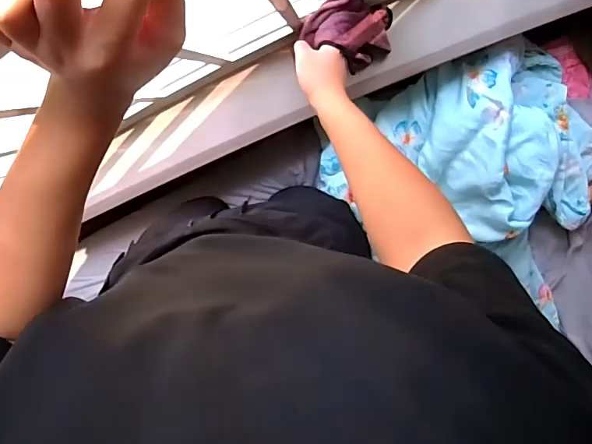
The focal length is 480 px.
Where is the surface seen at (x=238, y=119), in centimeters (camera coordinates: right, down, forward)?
(-9.8, -18.1, 83.4)

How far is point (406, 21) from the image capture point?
2.370 ft

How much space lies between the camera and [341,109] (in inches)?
23.49

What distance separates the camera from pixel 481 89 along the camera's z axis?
790 millimetres

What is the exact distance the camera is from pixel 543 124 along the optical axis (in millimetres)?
768

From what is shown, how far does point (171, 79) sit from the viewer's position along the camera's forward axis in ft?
2.409

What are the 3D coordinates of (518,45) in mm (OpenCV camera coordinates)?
(460, -340, 839)

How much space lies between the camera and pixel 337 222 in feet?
2.140

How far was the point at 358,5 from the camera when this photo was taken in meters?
0.649

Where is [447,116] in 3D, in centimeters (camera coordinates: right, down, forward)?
(28.1, -18.7, 82.8)

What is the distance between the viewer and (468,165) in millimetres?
855

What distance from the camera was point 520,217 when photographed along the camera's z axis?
0.834m
